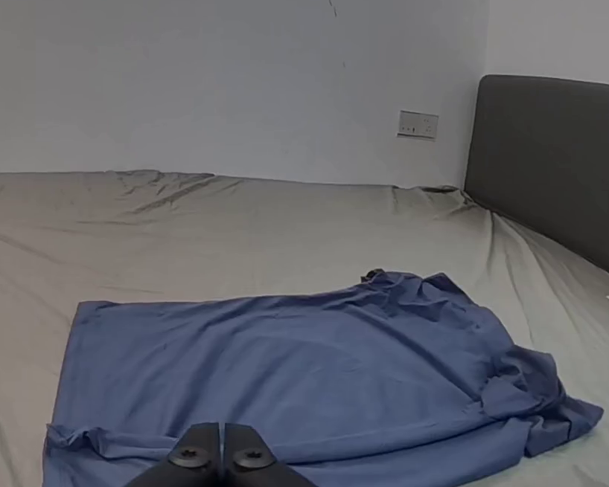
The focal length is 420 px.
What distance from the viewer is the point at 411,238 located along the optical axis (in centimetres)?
107.5

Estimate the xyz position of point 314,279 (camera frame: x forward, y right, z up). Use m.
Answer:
(0.778, 0.019, -0.065)

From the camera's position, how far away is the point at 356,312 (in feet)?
2.169

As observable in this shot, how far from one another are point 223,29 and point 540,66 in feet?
3.664

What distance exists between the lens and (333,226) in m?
1.091

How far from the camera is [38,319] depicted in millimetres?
508

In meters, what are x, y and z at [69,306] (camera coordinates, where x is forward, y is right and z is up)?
(0.558, -0.346, -0.097)

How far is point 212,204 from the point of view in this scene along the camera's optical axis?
3.743ft

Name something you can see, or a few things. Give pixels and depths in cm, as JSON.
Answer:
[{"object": "blue shirt", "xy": [294, 381], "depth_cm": 49.3}]

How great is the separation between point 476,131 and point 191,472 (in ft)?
5.769

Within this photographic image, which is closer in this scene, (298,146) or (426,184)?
(298,146)

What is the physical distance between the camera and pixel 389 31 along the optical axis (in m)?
1.445

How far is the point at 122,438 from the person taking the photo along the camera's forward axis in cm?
35.1

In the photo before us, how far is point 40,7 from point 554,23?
1.754 metres

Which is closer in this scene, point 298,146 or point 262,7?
point 262,7

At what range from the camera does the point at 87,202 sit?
1021 mm

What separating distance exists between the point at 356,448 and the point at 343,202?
0.982 metres

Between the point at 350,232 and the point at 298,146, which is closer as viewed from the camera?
the point at 350,232
